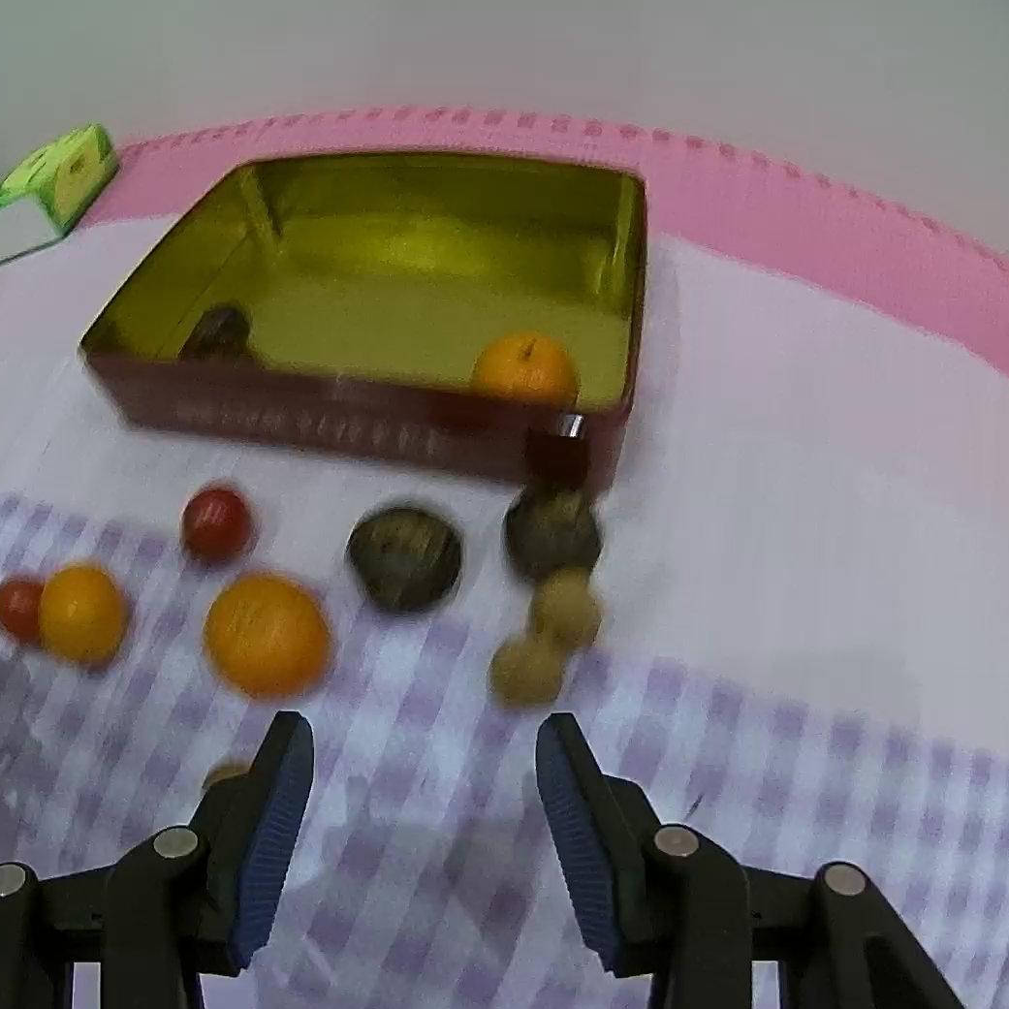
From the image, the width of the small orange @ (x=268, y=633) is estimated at 1.6 inches.
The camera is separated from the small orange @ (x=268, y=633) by 7.0 inches.
